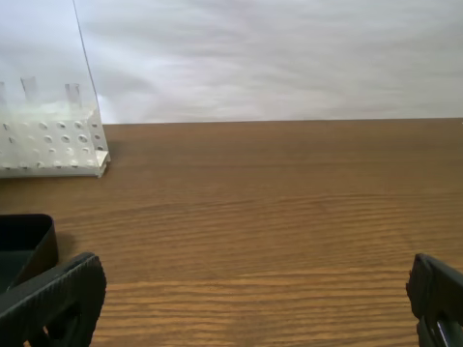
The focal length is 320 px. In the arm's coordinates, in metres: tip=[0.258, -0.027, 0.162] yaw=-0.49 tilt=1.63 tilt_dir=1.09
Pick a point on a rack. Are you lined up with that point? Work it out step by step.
Rack: pixel (30, 144)
Where the gripper would land, going straight down: below the picture
Offset right in the picture ≈ -0.321 m
Offset up in the picture ≈ 0.289 m
Picture right, in the arm's axes = (cos(yaw), sin(yaw)) = (cos(-0.49), sin(-0.49)) = (0.882, -0.471)
Picture up, in the arm's axes = (-sin(yaw), cos(yaw)) = (0.471, 0.882)
Move = offset right × picture right + offset up × picture up = -0.321 × (0.882, -0.471) + 0.289 × (0.471, 0.882) = (-0.147, 0.406) m
New position = tip + move = (0.258, -0.027) + (-0.147, 0.406) = (0.111, 0.379) m
Length of the move = √((-0.147)² + 0.406²) = 0.432 m
Lined up (within 0.02 m)? 0.432 ≥ 0.02, so no
